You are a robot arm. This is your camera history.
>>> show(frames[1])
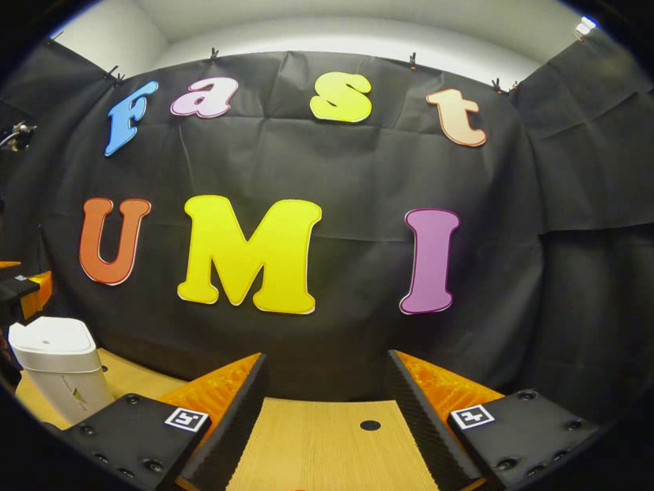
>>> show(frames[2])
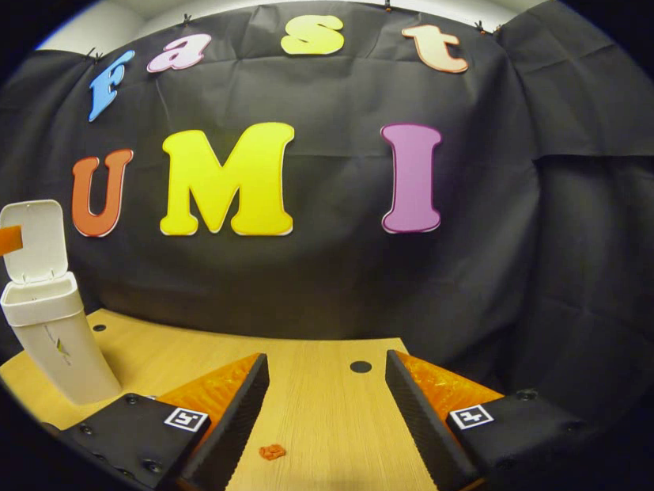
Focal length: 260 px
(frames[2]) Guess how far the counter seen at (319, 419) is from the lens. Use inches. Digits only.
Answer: 14.5
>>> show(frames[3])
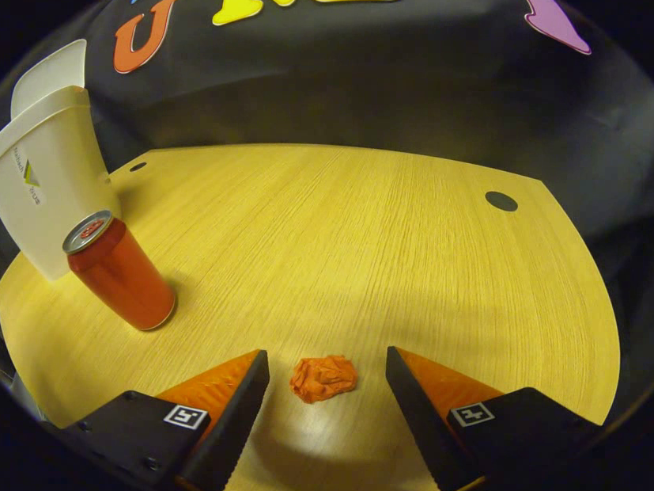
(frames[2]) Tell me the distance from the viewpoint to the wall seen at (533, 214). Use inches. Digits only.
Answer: 22.1
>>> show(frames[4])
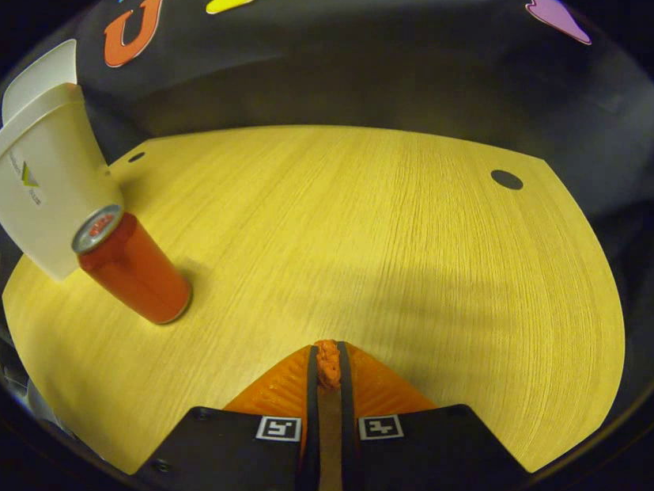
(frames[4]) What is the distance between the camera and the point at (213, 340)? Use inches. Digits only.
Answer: 7.0
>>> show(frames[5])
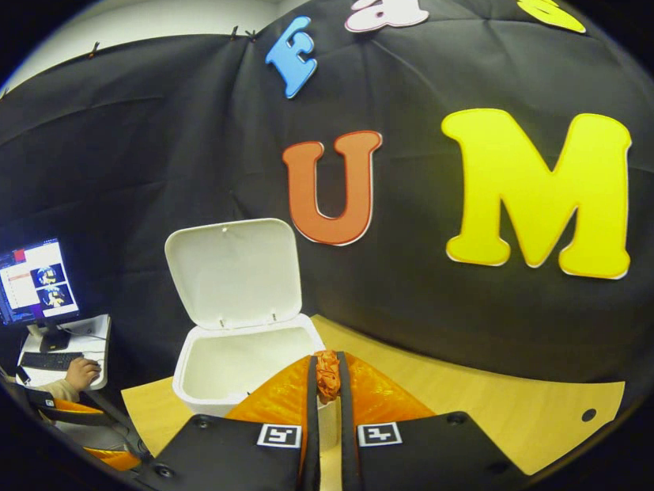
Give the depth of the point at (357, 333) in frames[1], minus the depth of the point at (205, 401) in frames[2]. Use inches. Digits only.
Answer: 19.8
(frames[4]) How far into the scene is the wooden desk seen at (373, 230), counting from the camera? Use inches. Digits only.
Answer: 9.8
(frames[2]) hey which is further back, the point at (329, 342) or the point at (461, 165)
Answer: point at (329, 342)
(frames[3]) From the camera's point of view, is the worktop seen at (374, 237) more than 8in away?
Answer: Yep.
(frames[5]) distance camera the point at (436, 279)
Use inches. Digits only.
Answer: 18.3
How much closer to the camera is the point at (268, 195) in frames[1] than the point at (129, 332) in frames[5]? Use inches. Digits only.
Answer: 7.7
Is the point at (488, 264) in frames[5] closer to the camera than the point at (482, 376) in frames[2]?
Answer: Yep.
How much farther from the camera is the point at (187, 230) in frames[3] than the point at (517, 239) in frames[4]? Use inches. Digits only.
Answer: 2.6
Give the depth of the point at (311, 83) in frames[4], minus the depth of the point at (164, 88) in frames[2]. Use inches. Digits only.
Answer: -5.4
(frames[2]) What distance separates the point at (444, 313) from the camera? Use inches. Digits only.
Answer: 24.8
